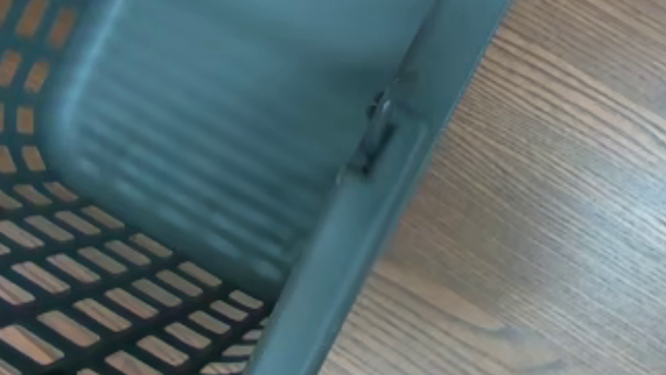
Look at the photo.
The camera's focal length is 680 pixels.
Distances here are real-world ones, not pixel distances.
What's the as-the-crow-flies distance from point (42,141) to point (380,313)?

25.4 centimeters

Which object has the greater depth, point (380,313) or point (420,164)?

point (380,313)

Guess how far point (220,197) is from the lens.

46.7 centimeters

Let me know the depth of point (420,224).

43.4 centimeters

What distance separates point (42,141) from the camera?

48.3 centimeters

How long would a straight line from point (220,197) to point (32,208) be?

11.0 centimeters

